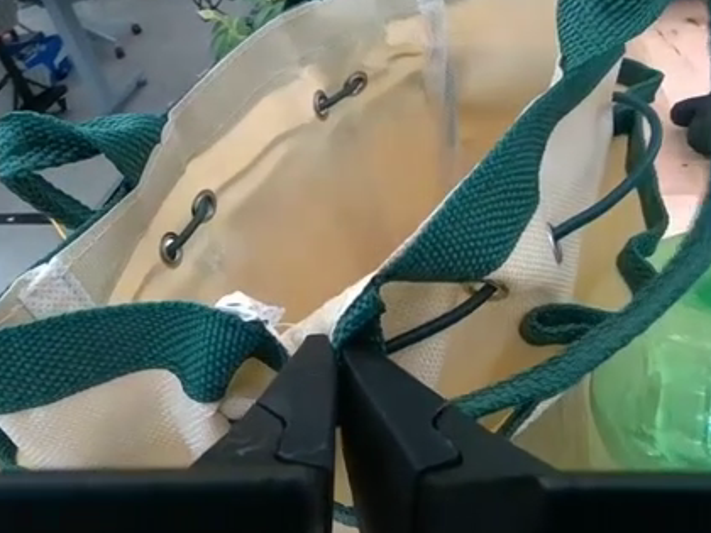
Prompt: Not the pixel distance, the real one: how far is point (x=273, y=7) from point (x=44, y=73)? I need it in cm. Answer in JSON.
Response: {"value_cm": 290.7}

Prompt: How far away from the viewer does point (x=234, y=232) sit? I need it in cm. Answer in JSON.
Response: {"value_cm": 17.1}

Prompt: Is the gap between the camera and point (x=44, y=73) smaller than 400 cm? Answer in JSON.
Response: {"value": true}

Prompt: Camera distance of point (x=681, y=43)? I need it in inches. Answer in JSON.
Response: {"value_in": 16.3}

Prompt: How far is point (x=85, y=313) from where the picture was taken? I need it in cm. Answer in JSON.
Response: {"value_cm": 10.2}

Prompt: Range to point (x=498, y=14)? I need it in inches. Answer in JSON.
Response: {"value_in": 7.6}

